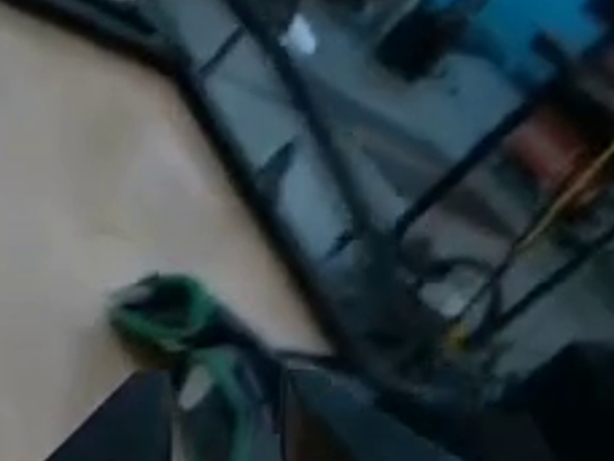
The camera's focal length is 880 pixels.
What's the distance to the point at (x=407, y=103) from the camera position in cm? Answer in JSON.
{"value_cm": 516.5}
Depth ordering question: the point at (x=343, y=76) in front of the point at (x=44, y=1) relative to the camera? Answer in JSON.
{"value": false}
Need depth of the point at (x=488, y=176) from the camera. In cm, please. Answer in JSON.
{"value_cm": 365.6}
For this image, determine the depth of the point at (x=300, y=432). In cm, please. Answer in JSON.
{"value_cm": 9.4}
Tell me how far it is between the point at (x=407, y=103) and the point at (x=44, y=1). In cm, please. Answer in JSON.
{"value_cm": 455.8}
